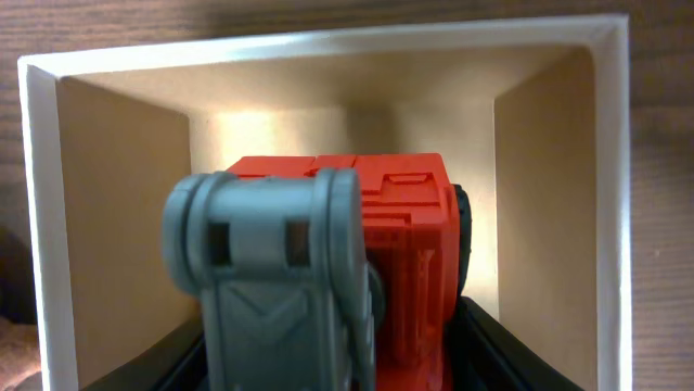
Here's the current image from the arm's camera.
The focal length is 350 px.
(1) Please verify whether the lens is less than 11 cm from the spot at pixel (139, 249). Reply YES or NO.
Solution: NO
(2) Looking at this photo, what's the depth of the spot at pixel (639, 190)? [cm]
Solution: Around 19.6 cm.
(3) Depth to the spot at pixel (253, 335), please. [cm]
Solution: 5.9 cm, roughly.
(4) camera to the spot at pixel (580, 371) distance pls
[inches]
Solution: 4.9 in or so.
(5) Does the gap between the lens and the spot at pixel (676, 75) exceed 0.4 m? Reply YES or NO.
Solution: NO
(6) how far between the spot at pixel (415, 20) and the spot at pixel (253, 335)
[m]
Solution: I get 0.196 m.
